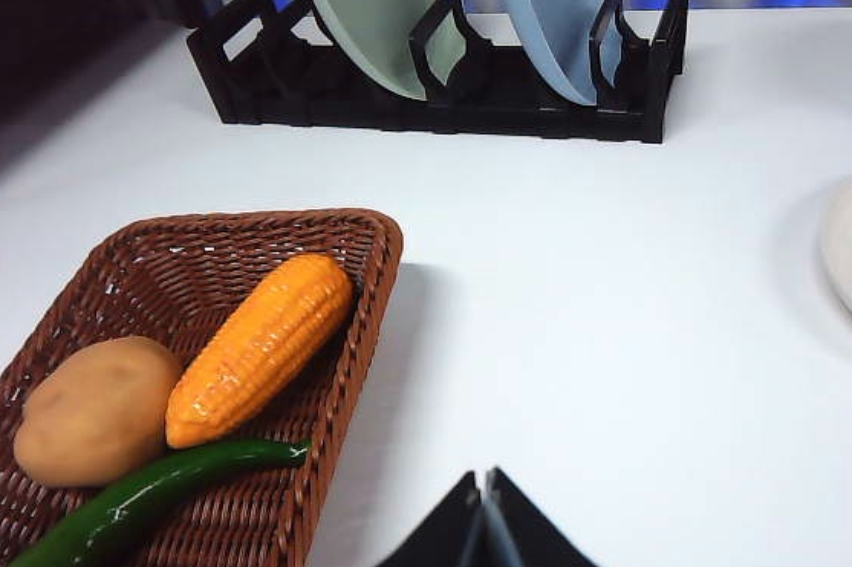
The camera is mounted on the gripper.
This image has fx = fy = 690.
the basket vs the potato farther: basket
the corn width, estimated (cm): 4.3
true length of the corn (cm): 12.8
